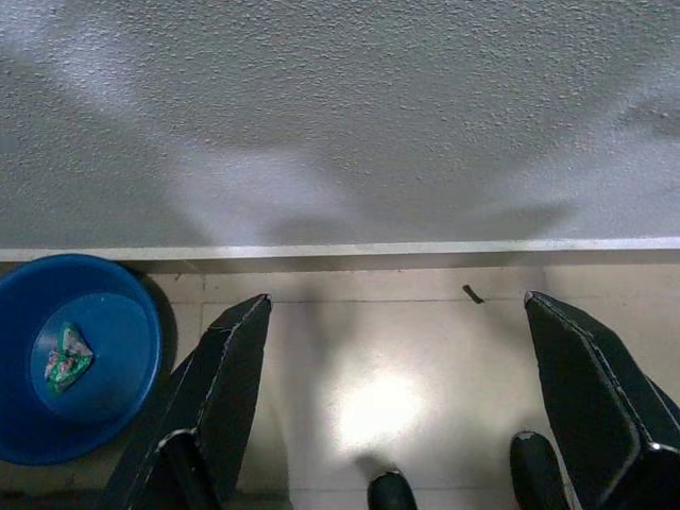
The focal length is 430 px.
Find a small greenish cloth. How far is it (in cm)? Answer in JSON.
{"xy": [69, 361], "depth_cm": 65.5}
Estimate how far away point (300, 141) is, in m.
0.354
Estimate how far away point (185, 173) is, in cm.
41.0
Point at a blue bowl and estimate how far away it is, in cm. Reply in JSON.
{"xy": [86, 291], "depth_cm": 72.5}
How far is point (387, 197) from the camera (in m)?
0.470
